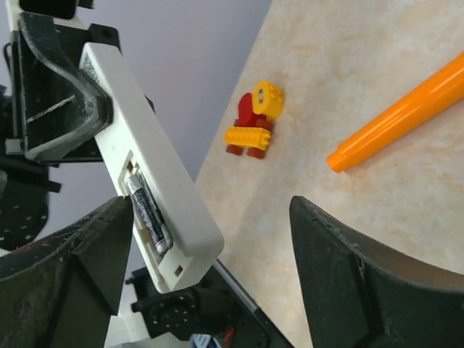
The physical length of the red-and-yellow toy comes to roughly 13.4 cm.
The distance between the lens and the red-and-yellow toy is 57.0 cm.
